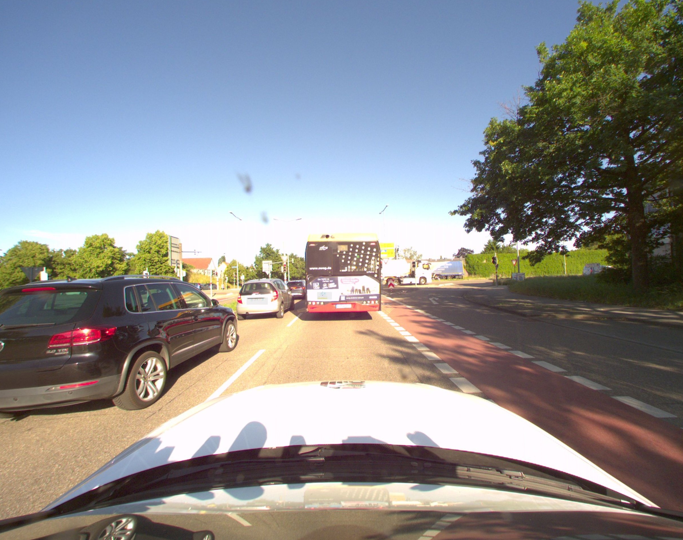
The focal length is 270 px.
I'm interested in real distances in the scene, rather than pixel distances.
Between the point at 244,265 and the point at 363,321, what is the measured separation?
6664 cm

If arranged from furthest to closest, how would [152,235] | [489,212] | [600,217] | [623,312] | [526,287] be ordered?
[152,235], [526,287], [600,217], [489,212], [623,312]

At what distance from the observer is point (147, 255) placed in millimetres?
53110

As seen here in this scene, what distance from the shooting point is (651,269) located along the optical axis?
13651 millimetres

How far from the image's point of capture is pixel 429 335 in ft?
23.1

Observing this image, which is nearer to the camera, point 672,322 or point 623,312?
point 672,322

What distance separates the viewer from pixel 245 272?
71874 millimetres

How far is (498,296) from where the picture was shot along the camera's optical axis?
16.6 metres

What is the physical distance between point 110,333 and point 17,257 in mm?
78398

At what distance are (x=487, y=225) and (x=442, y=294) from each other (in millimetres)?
7742

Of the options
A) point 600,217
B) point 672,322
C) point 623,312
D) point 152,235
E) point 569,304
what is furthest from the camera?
point 152,235

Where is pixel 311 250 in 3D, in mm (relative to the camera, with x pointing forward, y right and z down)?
(9133, -991, -649)

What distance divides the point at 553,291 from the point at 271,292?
47.1ft

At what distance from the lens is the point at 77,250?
179 ft

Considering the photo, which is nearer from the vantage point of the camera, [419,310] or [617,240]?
[419,310]

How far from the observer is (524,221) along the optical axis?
17335 mm

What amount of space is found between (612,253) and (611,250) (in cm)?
43

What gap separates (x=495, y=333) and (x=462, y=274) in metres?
51.9

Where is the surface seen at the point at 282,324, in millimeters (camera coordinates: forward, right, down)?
(9368, -2016, 1831)

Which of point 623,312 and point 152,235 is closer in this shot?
point 623,312

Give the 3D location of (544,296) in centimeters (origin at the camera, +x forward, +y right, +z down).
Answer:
(1474, 1084, 142)

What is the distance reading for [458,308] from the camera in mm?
12567

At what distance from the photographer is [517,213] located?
1512 cm
